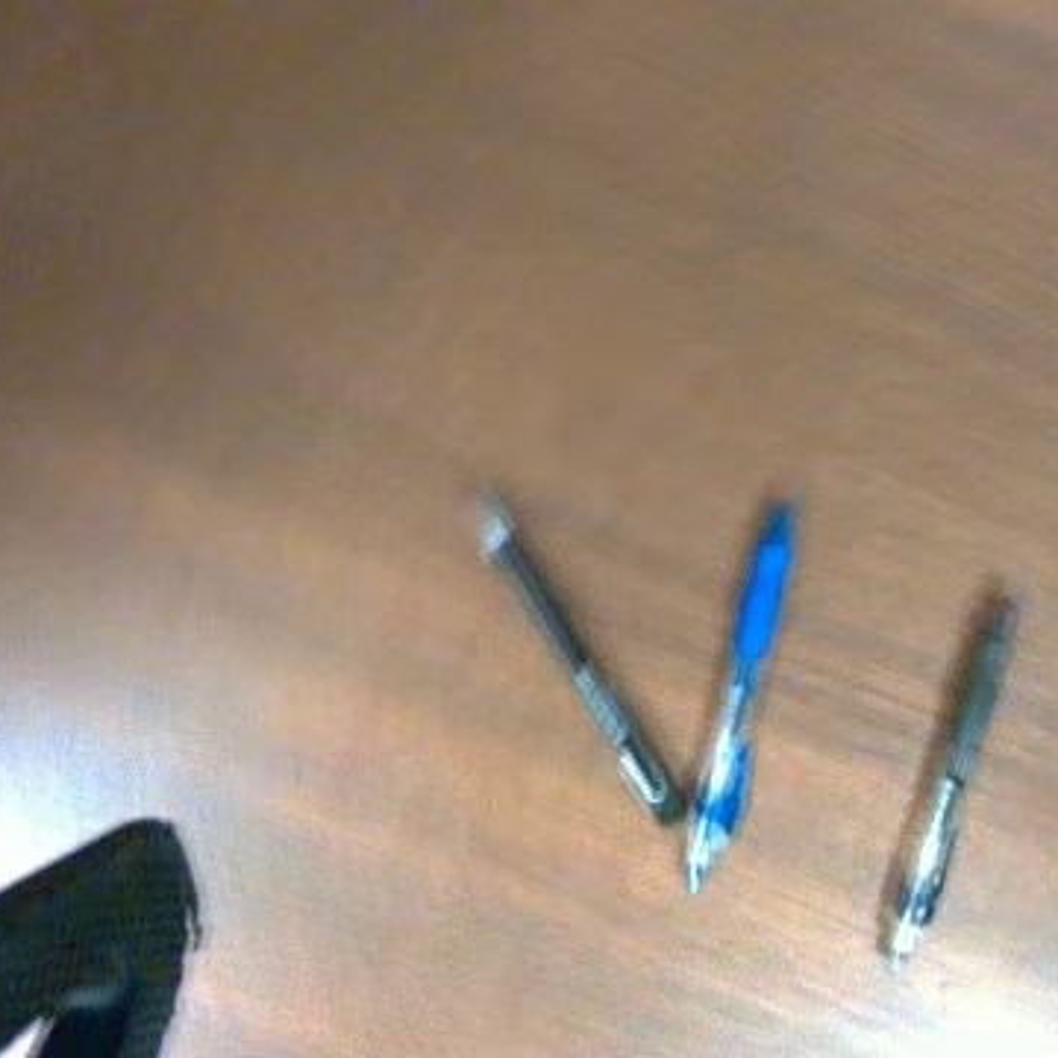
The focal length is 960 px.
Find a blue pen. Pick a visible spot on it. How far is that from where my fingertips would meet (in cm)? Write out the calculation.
Where the fingertips would meet: pixel (659, 869), depth ≈ 9.5 cm
Blue pen: pixel (727, 774), depth ≈ 34.9 cm
Forward = object depth − fingertip depth = 34.9 − 9.5 = 25.4 cm
Right of the fingertips ≈ 2.2 cm
Down from the fingertips ≈ 5.5 cm
Straight-line distance = √(forward² + right² + down²) = √(25.4² + 2.2² + 5.5²) = 26.1 cm
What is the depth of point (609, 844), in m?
0.35
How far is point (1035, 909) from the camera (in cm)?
35.5
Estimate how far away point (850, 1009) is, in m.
0.35
